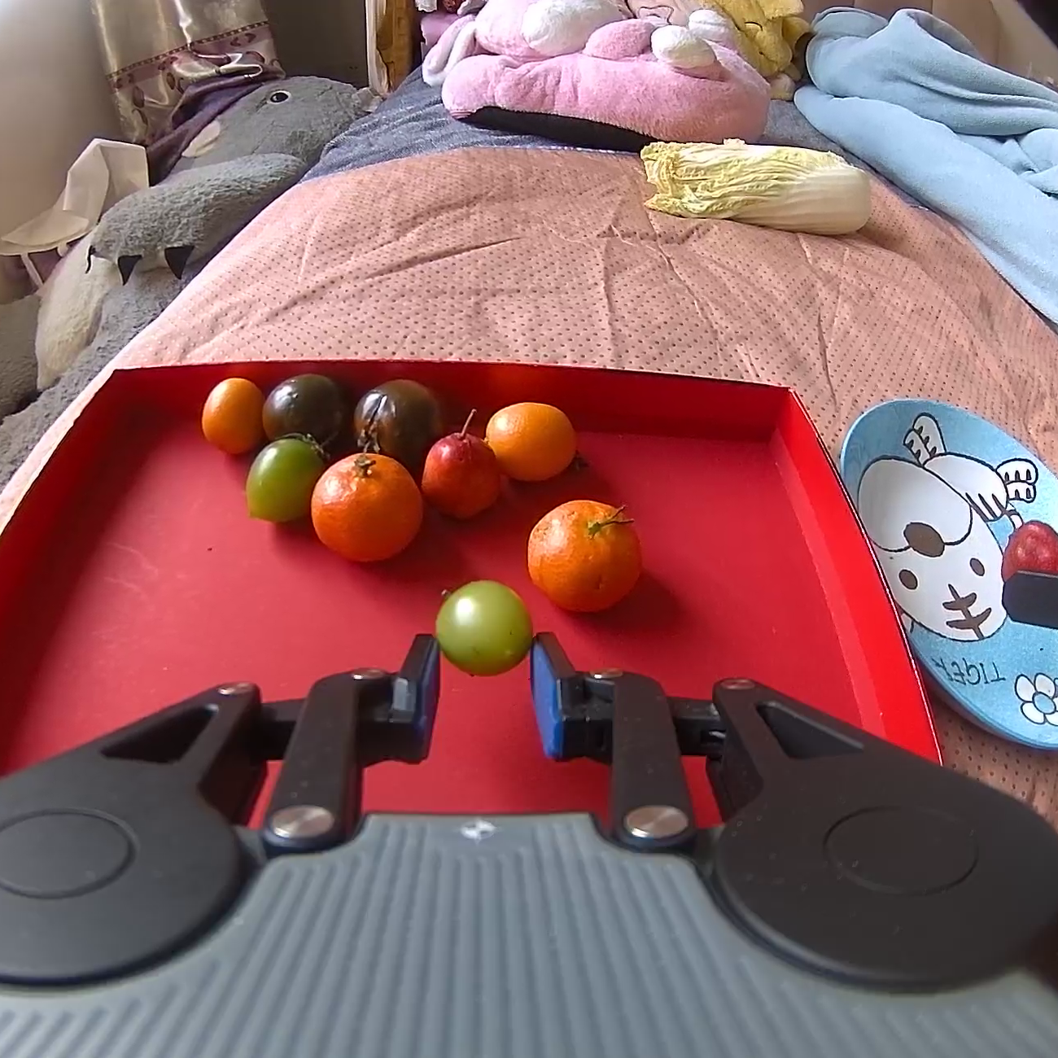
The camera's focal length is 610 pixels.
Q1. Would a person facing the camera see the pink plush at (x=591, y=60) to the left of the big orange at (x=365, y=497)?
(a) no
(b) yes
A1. b

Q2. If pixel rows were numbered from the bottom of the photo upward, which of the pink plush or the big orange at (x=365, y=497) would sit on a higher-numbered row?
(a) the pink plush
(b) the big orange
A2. a

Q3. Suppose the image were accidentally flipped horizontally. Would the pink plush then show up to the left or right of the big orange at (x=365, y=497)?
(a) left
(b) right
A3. a

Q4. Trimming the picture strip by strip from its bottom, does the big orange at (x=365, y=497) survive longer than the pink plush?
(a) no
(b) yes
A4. a

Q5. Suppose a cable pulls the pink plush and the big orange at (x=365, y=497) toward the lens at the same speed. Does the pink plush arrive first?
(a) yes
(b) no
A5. b

